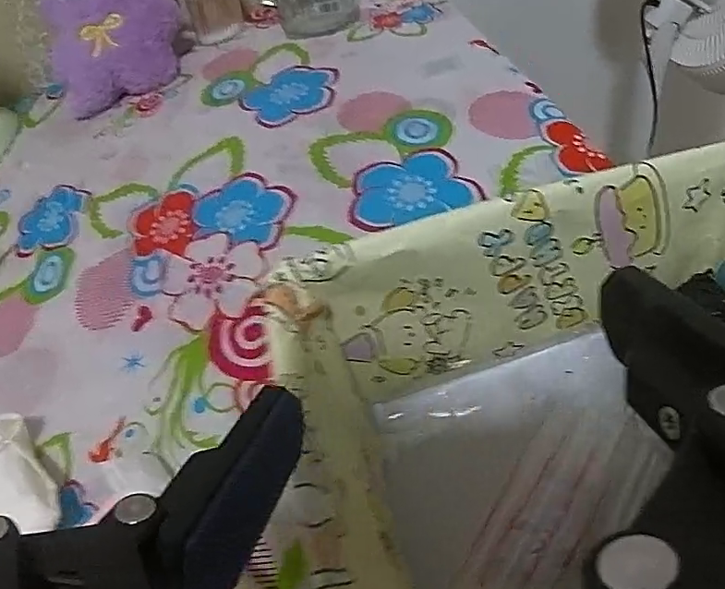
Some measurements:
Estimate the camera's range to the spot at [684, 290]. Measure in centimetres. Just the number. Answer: 20.9
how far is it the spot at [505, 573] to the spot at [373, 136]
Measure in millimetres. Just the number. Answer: 295
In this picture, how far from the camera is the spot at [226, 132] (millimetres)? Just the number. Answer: 423
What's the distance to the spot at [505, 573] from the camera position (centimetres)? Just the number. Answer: 17.6
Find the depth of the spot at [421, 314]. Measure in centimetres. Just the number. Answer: 20.0
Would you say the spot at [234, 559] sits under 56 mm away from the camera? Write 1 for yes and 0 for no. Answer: 0
